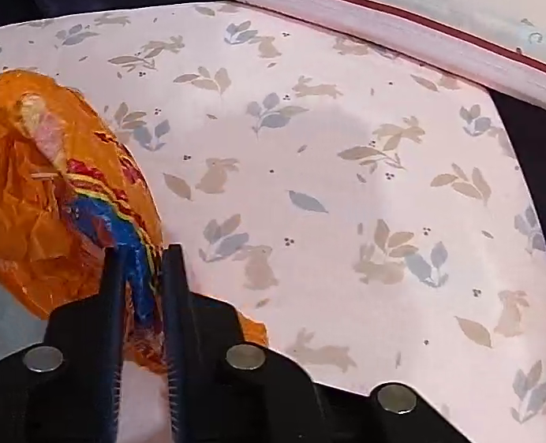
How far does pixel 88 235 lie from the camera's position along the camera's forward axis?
0.112 m

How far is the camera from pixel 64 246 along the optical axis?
0.119 metres

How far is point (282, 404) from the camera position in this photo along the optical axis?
0.074 meters

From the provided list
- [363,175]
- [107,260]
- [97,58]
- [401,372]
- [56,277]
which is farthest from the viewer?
[97,58]

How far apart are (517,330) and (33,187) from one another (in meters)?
0.204

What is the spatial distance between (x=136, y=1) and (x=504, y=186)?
31.7 cm

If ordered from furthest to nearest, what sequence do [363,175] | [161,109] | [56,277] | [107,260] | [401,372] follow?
1. [161,109]
2. [363,175]
3. [401,372]
4. [56,277]
5. [107,260]

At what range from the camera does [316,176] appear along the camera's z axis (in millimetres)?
248

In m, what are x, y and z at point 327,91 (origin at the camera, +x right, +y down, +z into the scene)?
(0.034, -0.075, 0.281)

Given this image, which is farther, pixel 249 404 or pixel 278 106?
pixel 278 106

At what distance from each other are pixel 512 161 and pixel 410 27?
0.335ft

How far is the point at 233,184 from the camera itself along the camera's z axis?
24.6 centimetres

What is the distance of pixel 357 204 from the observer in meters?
0.239

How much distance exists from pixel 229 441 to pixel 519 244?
20.2cm

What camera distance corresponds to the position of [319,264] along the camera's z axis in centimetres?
22.3

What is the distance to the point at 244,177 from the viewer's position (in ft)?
0.815

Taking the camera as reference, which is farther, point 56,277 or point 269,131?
point 269,131

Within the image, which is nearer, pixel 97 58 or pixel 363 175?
pixel 363 175

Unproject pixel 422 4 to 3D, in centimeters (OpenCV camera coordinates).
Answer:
(9.9, -12.6, 27.2)

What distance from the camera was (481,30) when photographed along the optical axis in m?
0.263

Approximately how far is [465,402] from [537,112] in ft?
0.614

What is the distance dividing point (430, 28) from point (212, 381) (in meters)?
0.263

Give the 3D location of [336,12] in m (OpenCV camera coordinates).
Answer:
(0.046, -0.131, 0.295)
